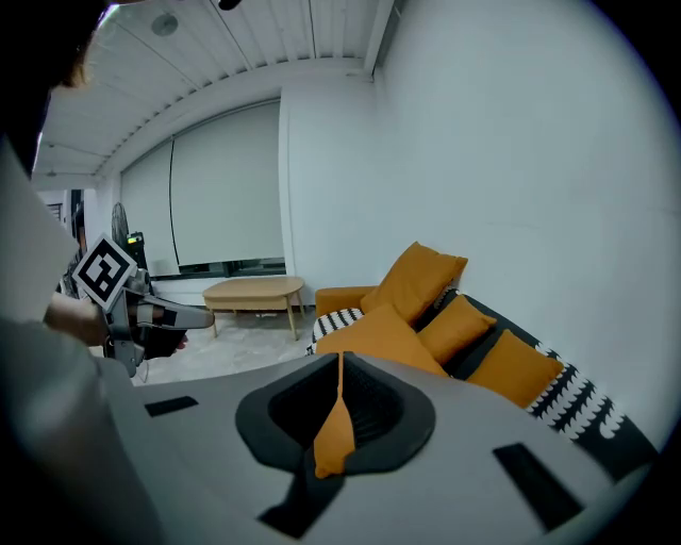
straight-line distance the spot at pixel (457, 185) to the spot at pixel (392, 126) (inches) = 37.3
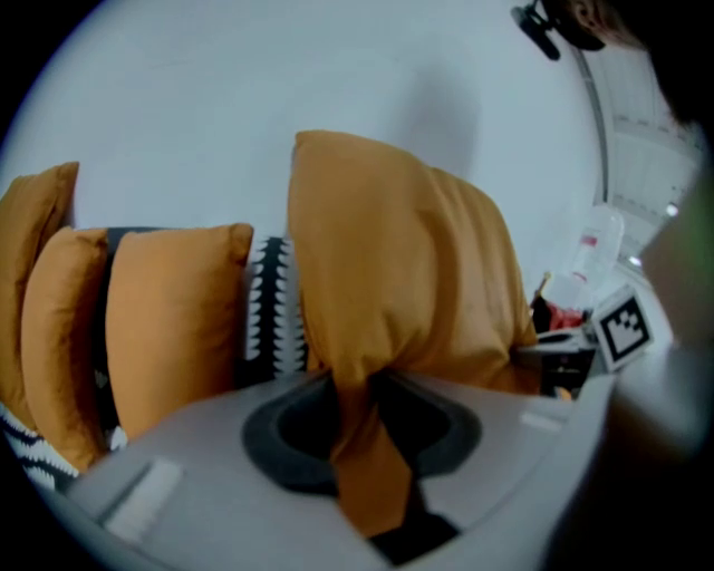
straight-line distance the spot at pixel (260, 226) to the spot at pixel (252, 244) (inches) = 1.4
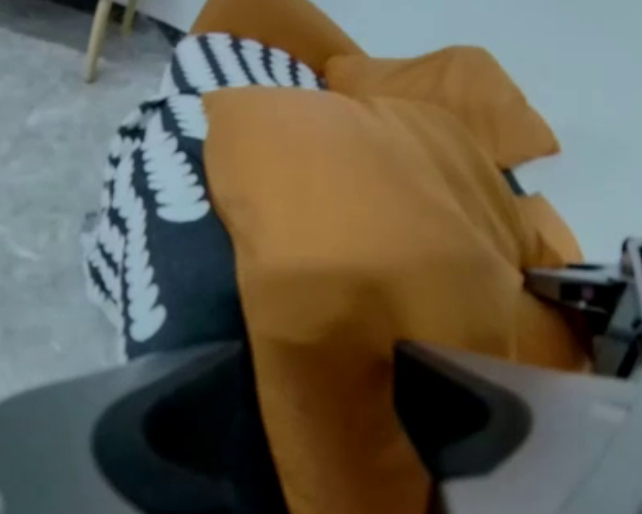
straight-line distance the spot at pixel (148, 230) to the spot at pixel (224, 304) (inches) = 3.8
